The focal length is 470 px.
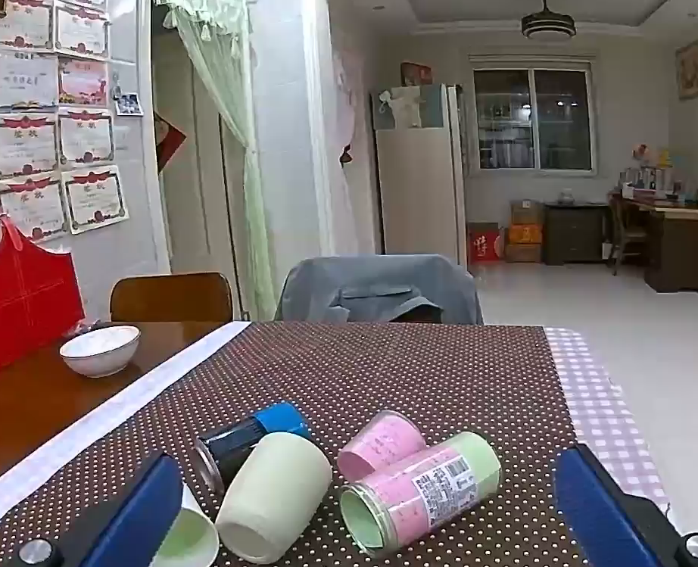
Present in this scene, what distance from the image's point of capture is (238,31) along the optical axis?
227.9cm

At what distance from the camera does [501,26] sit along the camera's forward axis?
4202mm

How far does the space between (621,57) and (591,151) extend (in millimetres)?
1174

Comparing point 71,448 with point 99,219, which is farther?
point 99,219

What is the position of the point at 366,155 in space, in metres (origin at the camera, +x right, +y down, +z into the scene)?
(0.131, -1.025, 3.645)

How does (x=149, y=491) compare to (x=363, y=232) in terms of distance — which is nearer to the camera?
(x=149, y=491)

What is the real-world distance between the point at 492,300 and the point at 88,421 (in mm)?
3219

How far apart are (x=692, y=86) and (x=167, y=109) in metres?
4.448

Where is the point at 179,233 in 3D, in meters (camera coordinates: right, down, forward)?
(-0.988, -0.301, 2.593)

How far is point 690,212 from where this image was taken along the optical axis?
119.99 inches

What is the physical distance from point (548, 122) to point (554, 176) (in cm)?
60.4

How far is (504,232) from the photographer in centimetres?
478.0

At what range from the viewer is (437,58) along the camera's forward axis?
180.47 inches

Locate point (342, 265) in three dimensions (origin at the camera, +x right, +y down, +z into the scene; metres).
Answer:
(-0.017, -0.047, 1.207)

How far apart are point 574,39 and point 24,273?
17.249 feet

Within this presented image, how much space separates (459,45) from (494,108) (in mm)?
797

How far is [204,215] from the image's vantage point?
2592 mm

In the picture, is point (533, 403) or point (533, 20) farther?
point (533, 20)

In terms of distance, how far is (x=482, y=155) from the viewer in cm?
479.0

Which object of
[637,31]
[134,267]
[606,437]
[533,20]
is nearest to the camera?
[606,437]

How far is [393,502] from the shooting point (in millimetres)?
324

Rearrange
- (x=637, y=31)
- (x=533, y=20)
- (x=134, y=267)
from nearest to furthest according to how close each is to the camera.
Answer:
(x=134, y=267)
(x=533, y=20)
(x=637, y=31)

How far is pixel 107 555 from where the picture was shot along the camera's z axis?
69 millimetres
